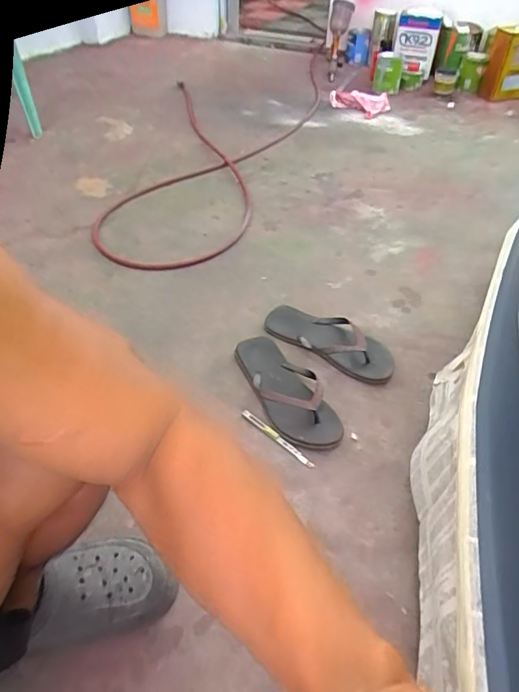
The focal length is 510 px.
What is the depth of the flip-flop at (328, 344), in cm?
98.4
